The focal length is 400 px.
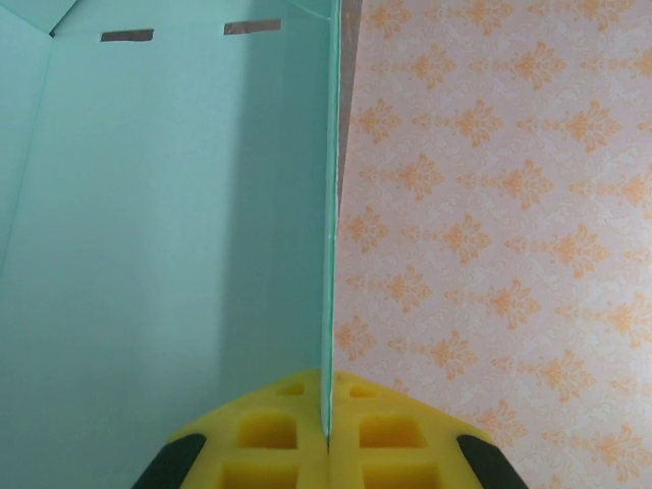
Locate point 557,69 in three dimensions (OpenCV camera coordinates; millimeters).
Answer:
(269, -203, 466)

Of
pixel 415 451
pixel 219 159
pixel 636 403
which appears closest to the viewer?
pixel 415 451

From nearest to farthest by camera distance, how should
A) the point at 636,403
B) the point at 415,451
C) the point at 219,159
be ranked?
1. the point at 415,451
2. the point at 219,159
3. the point at 636,403

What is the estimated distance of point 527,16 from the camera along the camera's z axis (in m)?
0.48

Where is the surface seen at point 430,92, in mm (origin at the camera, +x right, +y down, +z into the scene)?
(128, -190, 505)

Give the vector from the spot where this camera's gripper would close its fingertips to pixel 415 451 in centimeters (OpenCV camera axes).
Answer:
(1.3, -0.3, -3.3)

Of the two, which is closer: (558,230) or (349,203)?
(558,230)

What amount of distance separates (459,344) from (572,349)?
12.2 centimetres

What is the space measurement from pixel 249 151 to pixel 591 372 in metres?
0.47

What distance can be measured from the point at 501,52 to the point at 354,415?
0.53 m

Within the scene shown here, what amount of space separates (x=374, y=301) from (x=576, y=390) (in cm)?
24.8

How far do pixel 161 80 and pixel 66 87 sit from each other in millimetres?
39

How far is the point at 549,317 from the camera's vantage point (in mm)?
456

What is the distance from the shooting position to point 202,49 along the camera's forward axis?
16.4 centimetres

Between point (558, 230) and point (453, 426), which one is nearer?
point (453, 426)

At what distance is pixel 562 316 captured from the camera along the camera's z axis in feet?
1.48

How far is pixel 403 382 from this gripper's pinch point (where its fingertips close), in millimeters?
438

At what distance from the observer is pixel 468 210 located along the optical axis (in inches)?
19.14

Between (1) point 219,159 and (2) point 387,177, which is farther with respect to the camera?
(2) point 387,177

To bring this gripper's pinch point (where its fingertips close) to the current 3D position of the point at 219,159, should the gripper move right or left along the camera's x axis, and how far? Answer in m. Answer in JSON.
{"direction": "left", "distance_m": 0.045}

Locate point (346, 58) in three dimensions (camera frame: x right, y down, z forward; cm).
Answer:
(2.1, -22.6, 49.0)

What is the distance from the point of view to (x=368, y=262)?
517mm

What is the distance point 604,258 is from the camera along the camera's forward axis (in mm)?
443

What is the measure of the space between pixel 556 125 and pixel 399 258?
0.790 feet

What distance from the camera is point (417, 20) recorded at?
51.4 centimetres

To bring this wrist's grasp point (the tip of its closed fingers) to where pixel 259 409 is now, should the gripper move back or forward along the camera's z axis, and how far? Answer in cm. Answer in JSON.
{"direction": "back", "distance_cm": 2.0}

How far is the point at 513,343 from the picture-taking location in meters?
0.47
